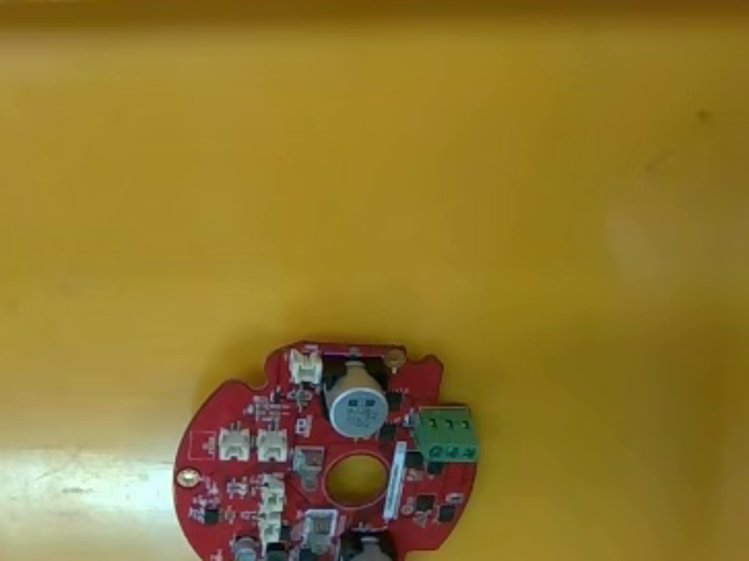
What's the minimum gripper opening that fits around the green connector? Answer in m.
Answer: 0.018 metres
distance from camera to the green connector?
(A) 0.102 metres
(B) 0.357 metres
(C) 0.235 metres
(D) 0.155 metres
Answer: C
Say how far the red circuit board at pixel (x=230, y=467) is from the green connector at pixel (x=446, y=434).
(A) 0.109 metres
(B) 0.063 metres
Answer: B
